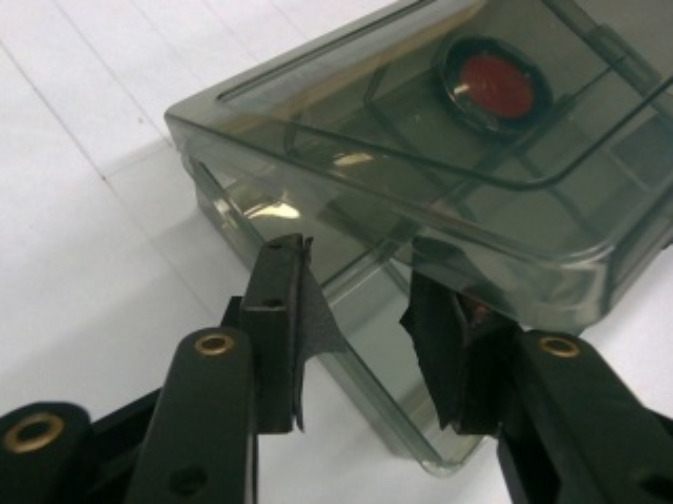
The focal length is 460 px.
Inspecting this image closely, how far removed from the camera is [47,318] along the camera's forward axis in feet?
0.50

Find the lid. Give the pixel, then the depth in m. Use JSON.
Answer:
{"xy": [497, 85], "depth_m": 0.225}

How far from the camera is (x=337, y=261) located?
0.18m

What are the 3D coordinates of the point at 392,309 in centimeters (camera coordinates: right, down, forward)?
(2.2, 2.3, 18.3)

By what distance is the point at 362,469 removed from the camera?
0.16m

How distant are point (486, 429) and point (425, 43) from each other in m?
0.19

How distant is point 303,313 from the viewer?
9.6cm

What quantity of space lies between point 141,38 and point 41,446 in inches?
7.96

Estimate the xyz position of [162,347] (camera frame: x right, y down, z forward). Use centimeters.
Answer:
(-6.1, 3.4, 15.7)

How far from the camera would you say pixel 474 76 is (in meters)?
0.22

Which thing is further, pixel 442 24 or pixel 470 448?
pixel 442 24

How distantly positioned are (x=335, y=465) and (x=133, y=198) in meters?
0.12

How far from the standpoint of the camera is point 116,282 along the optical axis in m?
0.16

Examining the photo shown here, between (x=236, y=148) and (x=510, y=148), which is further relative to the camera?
(x=510, y=148)

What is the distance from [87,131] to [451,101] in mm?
163

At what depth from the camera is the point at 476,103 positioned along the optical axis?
0.22m

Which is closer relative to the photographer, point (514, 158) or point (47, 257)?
point (47, 257)

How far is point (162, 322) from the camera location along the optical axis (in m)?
0.16
